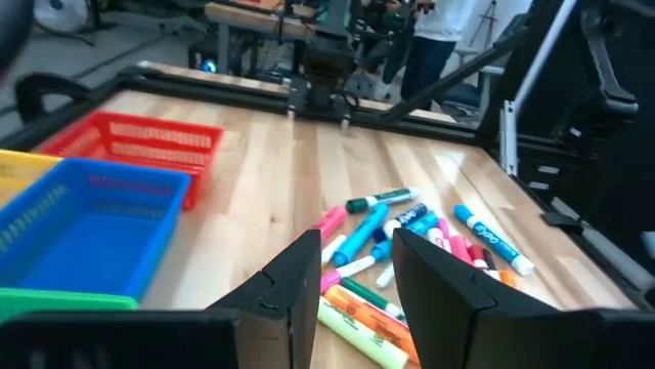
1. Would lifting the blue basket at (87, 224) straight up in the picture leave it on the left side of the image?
yes
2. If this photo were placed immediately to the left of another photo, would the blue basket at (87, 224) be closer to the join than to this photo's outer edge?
no
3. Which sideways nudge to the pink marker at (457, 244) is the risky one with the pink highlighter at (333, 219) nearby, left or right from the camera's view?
left
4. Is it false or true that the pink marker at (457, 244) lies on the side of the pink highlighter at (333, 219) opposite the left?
true
